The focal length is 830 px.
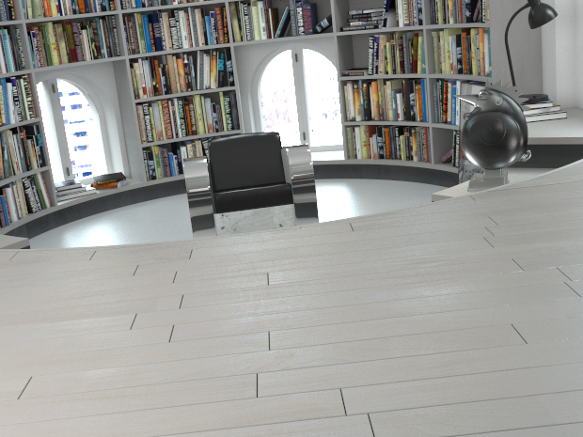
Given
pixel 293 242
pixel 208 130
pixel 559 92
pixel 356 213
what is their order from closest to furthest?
pixel 293 242 < pixel 559 92 < pixel 356 213 < pixel 208 130

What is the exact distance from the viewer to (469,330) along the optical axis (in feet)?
7.01

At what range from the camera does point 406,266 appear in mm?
2691

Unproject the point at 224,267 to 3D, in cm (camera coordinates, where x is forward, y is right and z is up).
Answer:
(288, -23, -17)

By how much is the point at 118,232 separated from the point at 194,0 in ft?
7.37

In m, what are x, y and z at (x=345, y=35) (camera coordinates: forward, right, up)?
(7.30, 0.47, 1.60)

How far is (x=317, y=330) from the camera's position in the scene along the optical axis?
224cm

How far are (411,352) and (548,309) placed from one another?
44 centimetres

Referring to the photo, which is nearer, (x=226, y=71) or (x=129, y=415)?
(x=129, y=415)

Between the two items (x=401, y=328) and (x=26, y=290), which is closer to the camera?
(x=401, y=328)

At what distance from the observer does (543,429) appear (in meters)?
1.63

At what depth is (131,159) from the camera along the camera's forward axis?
755cm

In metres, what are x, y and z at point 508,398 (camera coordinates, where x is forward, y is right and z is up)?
(1.76, 0.46, -0.38)

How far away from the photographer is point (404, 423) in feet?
5.60

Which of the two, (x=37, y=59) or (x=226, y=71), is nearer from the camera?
(x=37, y=59)

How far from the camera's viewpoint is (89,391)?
201 centimetres

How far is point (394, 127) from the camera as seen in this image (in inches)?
280

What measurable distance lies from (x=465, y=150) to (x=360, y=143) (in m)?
3.13

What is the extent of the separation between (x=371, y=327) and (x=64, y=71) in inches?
223

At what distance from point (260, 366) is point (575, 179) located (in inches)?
81.9

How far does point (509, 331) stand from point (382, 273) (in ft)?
2.01

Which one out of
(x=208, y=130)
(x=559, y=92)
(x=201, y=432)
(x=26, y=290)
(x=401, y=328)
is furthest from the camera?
(x=208, y=130)

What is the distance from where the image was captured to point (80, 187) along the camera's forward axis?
7.08 m
